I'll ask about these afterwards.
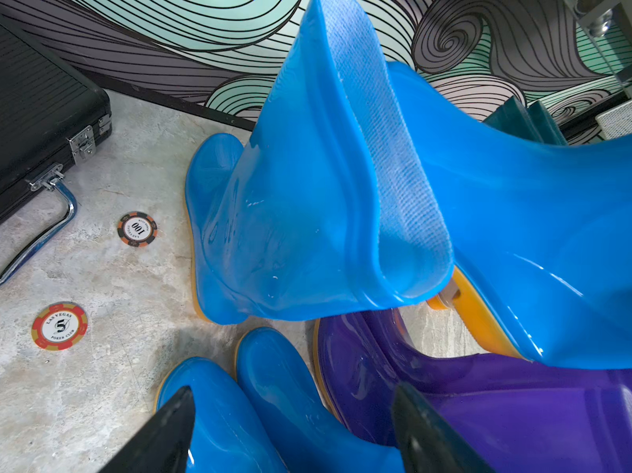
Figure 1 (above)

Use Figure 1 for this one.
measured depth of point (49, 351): 219 mm
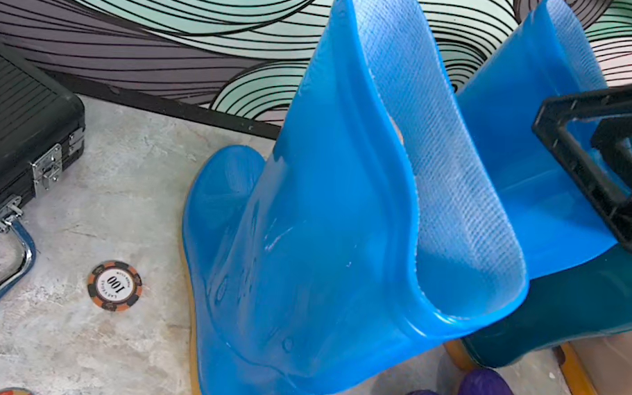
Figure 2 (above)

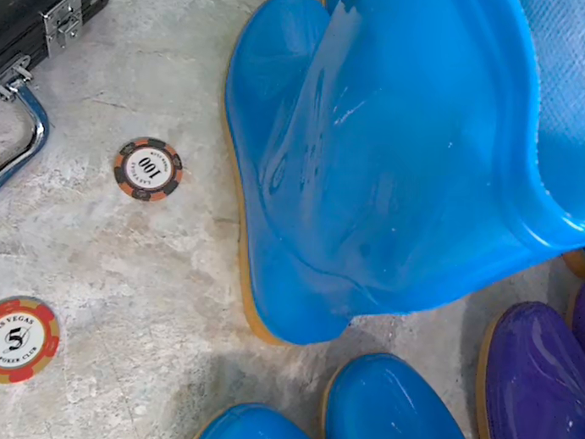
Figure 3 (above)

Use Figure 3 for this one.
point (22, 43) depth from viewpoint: 355 mm
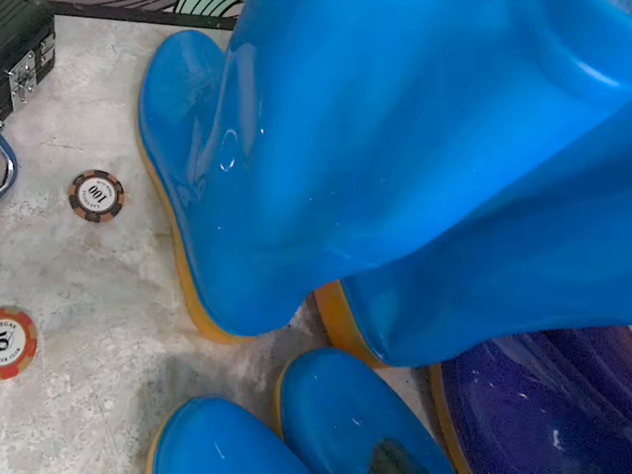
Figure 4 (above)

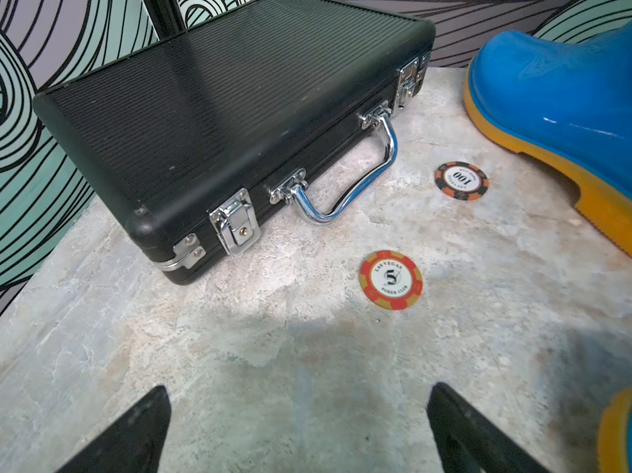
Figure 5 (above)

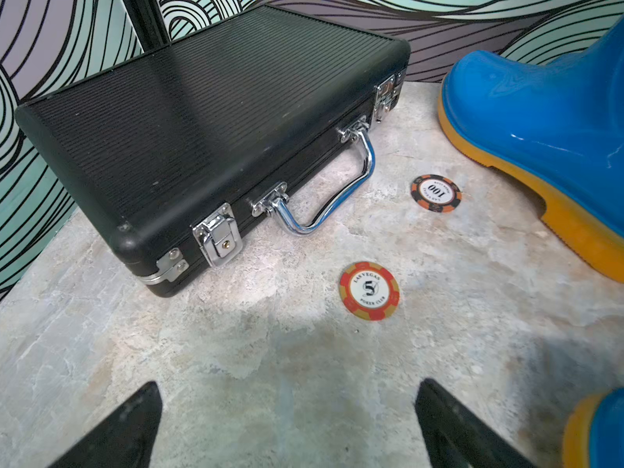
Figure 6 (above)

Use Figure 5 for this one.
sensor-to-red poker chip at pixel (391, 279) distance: 182 mm
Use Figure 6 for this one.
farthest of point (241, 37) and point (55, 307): point (241, 37)
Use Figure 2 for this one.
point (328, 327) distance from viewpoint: 196 mm
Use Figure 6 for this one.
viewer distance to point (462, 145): 267 mm
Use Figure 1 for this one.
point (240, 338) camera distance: 317 mm
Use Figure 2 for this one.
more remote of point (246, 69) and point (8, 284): point (246, 69)
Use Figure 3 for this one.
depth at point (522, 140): 136 mm
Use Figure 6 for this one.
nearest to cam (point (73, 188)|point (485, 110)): point (73, 188)
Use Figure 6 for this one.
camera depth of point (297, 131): 188 mm
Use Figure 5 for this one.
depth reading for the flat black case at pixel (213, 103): 189 mm
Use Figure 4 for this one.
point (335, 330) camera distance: 355 mm
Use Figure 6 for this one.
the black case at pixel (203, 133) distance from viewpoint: 179 mm
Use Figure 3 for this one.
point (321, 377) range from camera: 374 mm
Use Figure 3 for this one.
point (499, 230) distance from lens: 152 mm
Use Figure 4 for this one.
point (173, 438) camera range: 255 mm
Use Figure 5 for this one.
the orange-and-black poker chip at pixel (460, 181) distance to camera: 231 mm
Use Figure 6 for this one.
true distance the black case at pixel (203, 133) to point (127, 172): 55 mm
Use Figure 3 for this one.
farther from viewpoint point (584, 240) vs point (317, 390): point (317, 390)
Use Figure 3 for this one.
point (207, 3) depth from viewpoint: 446 mm
